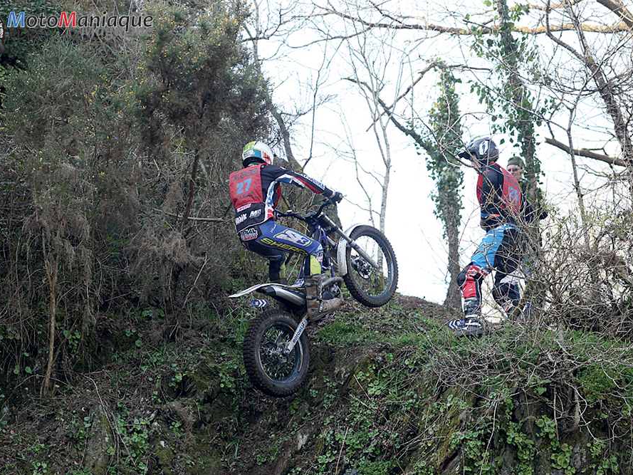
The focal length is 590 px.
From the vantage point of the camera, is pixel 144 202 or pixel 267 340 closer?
pixel 267 340

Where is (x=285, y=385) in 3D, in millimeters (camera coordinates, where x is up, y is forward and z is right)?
(-1775, 7118, -376)

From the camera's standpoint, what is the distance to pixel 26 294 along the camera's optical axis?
757cm

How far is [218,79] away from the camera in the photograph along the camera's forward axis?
790cm

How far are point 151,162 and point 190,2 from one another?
5493 millimetres

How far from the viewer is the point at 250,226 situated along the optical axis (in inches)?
293

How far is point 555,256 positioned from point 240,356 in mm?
4375

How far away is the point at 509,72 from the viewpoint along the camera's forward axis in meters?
11.7

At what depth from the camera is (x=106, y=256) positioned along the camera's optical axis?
329 inches

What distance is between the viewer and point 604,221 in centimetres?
643

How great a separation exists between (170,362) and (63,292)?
66.0 inches

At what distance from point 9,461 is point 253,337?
2908mm

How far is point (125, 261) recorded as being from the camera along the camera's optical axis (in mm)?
8589

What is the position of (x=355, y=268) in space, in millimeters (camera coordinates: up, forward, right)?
(-431, 8186, 537)

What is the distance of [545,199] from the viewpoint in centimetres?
694

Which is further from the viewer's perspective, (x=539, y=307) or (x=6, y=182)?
(x=6, y=182)

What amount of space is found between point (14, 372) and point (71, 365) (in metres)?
0.68

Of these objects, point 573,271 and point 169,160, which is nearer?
point 573,271

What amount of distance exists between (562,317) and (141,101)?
5.70m

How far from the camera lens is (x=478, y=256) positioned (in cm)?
765

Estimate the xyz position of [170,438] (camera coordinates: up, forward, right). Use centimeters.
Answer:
(-244, 718, -177)
